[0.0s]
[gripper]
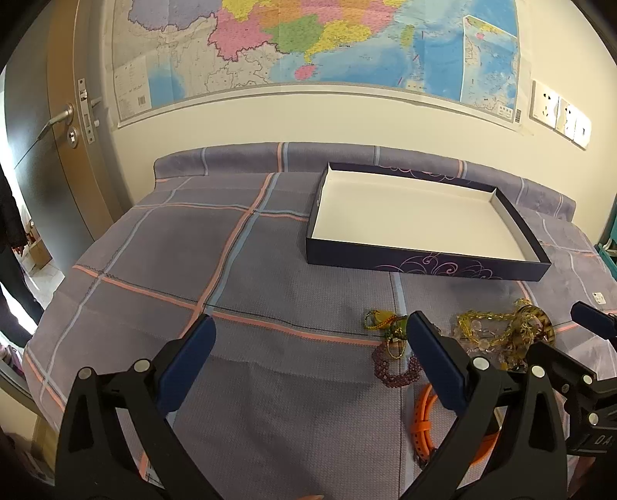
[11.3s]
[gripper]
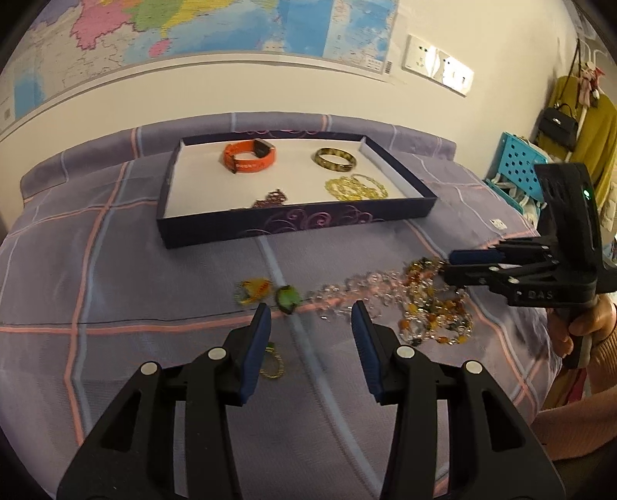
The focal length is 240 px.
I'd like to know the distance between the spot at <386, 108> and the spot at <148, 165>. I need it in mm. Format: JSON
{"estimate_mm": 464}

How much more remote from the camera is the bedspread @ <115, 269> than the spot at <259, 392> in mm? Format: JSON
{"estimate_mm": 32}

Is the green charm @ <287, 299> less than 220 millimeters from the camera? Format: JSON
{"estimate": true}

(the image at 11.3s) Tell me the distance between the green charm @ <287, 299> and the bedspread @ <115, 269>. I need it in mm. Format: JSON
{"estimate_mm": 146}

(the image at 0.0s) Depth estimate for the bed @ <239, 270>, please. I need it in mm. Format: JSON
{"estimate_mm": 220}

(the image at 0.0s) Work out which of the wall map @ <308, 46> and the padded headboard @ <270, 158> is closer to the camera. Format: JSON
{"estimate": "wall map"}

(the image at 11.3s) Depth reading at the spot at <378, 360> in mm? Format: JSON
{"estimate_mm": 74}

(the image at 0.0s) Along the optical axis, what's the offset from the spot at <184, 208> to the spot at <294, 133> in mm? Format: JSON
{"estimate_mm": 95}

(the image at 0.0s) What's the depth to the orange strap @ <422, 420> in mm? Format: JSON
{"estimate_mm": 111}

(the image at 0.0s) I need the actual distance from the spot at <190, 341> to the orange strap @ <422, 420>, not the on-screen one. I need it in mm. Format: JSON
{"estimate_mm": 145}

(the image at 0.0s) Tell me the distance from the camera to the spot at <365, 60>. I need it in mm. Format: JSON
{"estimate_mm": 290}

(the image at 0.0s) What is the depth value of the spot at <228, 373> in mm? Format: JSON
{"estimate_mm": 143}

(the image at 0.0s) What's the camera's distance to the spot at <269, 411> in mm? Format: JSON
{"estimate_mm": 124}

